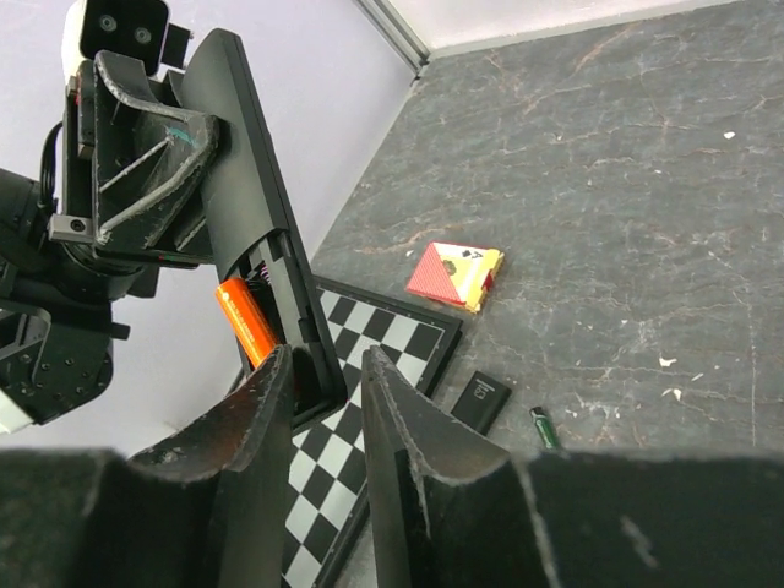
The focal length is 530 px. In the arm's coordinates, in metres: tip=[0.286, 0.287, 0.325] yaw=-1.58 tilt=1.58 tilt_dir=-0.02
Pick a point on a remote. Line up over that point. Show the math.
Remote: at (238, 172)
Going straight down, the gripper lands at: (327, 355)
Offset right in the image ≈ -0.011 m
Offset up in the image ≈ 0.062 m
Image right, in the arm's axes = (cos(yaw), sin(yaw)) = (cos(-1.58), sin(-1.58)) = (-0.009, -1.000)
Image up, in the arm's axes = (-sin(yaw), cos(yaw)) = (1.000, -0.009)
Move = offset right * image right + offset up * image up = -0.011 * (-0.009, -1.000) + 0.062 * (1.000, -0.009) = (0.062, 0.010) m
Goal = tip + move = (0.286, 0.287) + (0.062, 0.010) = (0.348, 0.297) m
Length of the move = sqrt(0.062^2 + 0.010^2) = 0.063 m
Lined up before moving (within 0.02 m)? 0.063 >= 0.02, so no
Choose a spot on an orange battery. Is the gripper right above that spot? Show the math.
Orange battery: at (246, 321)
Going straight down, the gripper lands at: (327, 355)
Offset right in the image ≈ -0.019 m
Offset up in the image ≈ 0.013 m
Image right, in the arm's axes = (cos(yaw), sin(yaw)) = (cos(-1.58), sin(-1.58)) = (-0.009, -1.000)
Image up, in the arm's axes = (-sin(yaw), cos(yaw)) = (1.000, -0.009)
Move = offset right * image right + offset up * image up = -0.019 * (-0.009, -1.000) + 0.013 * (1.000, -0.009) = (0.013, 0.019) m
Goal = tip + move = (0.286, 0.287) + (0.013, 0.019) = (0.299, 0.306) m
Length of the move = sqrt(0.013^2 + 0.019^2) = 0.023 m
Lined up (within 0.02 m)? 0.023 >= 0.02, so no
